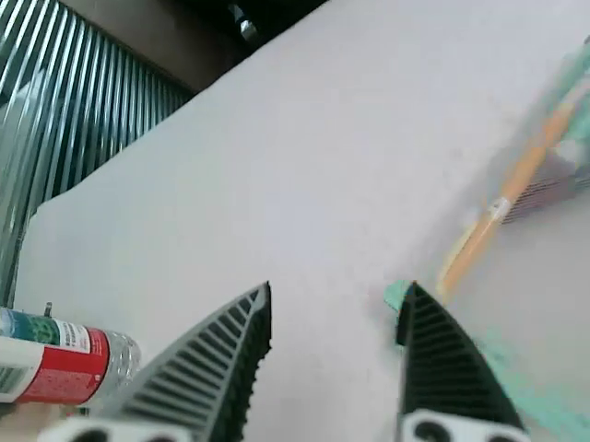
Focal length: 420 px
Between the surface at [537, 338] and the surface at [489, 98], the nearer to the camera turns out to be the surface at [537, 338].
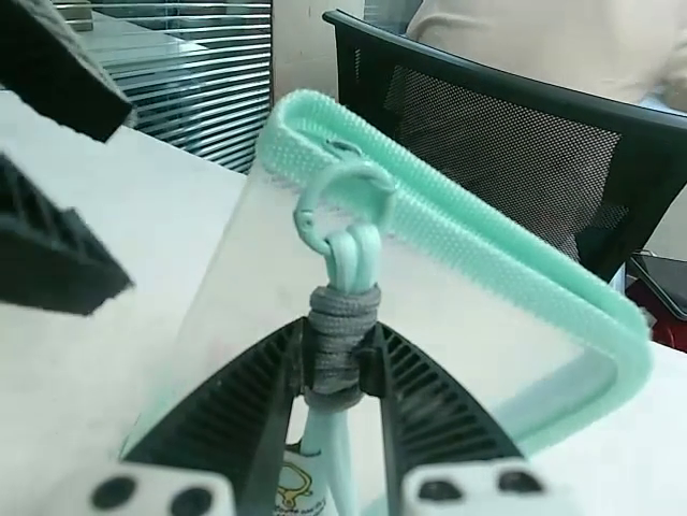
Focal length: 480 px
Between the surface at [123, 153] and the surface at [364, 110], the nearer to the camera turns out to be the surface at [123, 153].
